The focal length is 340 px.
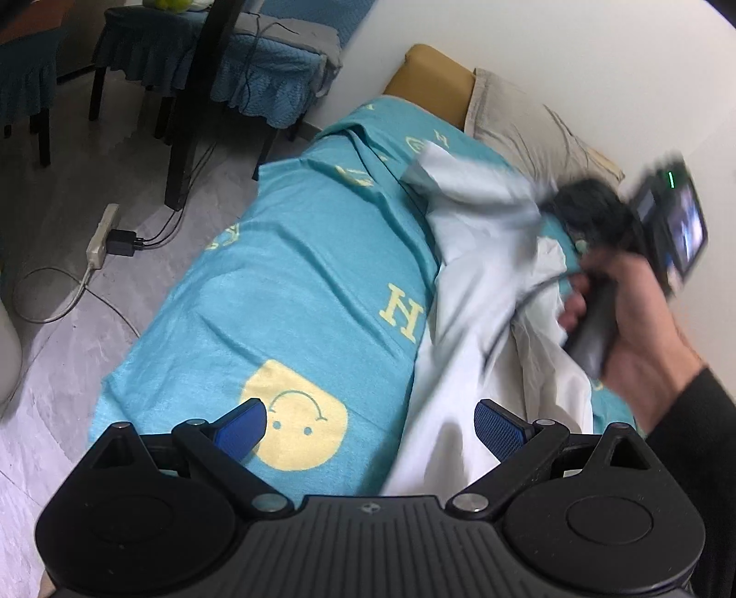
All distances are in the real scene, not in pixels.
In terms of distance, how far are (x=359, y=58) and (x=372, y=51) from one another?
0.056m

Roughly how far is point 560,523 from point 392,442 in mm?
187

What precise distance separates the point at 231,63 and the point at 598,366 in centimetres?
97.4

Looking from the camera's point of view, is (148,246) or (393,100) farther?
(393,100)

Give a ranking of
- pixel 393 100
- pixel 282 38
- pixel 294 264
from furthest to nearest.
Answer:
1. pixel 393 100
2. pixel 282 38
3. pixel 294 264

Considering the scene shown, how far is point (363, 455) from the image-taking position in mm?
215

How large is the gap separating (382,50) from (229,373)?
121.0cm

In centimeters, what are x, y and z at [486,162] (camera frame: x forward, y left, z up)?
(77.7, -29.3, 40.5)

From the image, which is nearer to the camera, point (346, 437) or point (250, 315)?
point (346, 437)

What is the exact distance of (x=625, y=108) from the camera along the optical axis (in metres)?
0.826

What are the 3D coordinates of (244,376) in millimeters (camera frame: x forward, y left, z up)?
(208, 82, -35)

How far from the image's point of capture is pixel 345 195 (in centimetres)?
38.8

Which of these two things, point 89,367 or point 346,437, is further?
point 89,367

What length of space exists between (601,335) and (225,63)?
0.970 m

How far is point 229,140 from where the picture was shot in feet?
3.226

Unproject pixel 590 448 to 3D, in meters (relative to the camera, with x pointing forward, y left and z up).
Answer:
(0.080, -0.064, -0.037)

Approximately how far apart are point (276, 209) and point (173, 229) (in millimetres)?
516

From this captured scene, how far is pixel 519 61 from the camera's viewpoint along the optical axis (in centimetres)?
83.7

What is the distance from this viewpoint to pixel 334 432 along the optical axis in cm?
21.4

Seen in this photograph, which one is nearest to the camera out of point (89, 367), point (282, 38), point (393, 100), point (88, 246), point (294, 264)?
point (294, 264)

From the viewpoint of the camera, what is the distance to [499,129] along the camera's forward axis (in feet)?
2.782

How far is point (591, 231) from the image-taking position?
21.0 centimetres

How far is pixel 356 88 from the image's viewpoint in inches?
40.71
